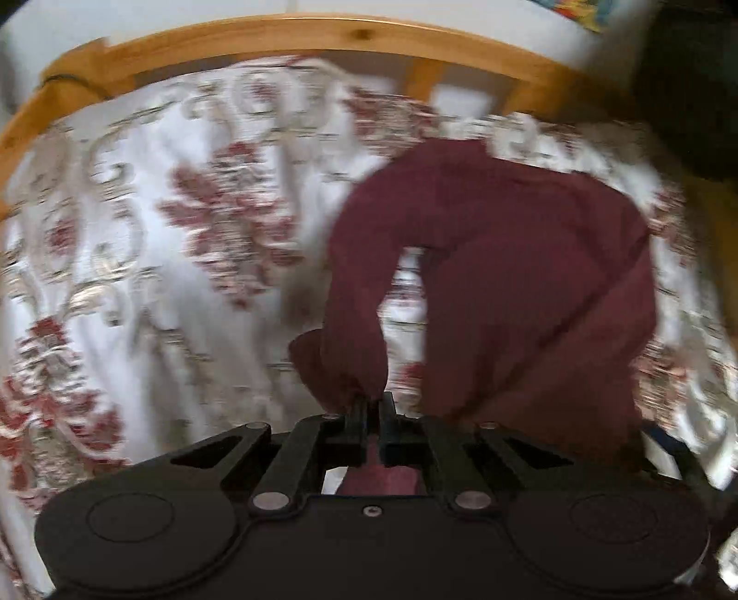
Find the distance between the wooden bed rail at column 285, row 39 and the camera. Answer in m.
0.332 m.
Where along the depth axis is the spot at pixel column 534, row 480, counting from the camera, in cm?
6.4 cm.
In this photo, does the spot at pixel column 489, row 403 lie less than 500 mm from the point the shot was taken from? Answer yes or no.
Yes.
